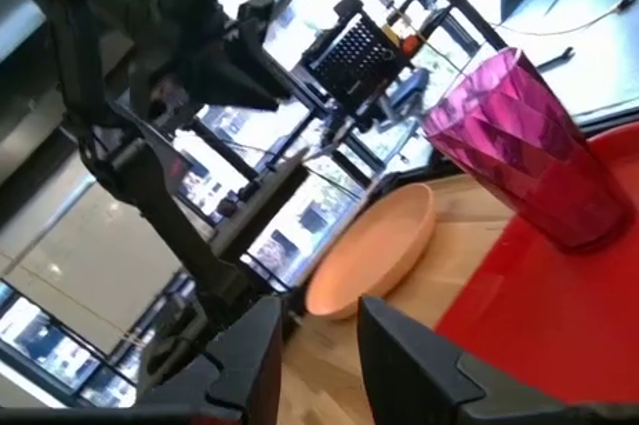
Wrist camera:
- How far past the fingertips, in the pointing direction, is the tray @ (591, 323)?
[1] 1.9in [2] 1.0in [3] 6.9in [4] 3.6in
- [3] 6.9in
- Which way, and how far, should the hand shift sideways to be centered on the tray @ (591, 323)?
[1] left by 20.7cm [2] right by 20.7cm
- [2] right by 20.7cm
